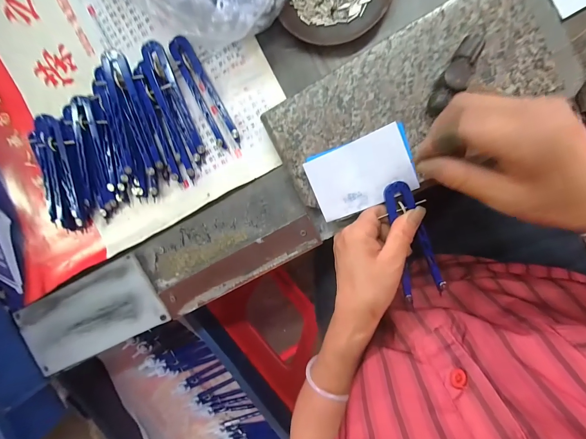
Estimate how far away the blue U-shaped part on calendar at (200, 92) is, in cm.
28.3
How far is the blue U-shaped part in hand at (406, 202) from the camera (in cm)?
25.6
